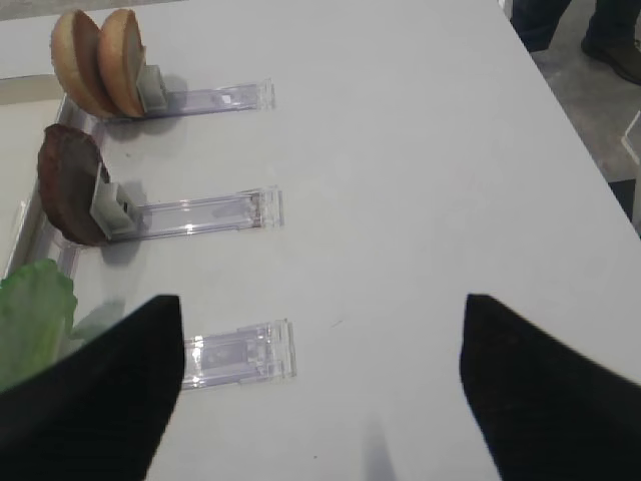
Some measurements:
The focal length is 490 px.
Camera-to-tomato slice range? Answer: I can't answer that: there isn't a tomato slice in the photo.
What's the z-distance of pixel 437,92 from the camera? Answer: 18.5 inches
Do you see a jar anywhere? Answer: no
Compare pixel 431,207 with pixel 97,399: which one is closer to the camera? Answer: pixel 97,399
